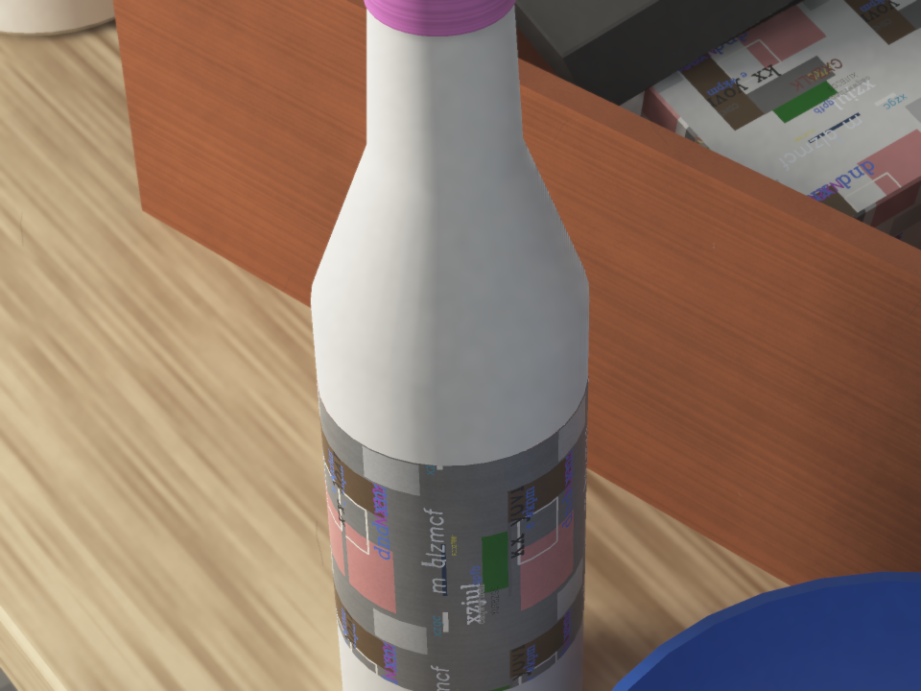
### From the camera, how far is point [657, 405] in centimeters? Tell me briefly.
The depth is 63.8 cm.

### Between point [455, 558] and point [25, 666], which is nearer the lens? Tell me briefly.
Looks like point [455, 558].

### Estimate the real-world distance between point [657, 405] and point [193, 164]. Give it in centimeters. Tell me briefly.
Approximately 17.8 cm.

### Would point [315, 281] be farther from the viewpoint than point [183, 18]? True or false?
false

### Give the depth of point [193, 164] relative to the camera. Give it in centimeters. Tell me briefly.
That's 73.2 cm.

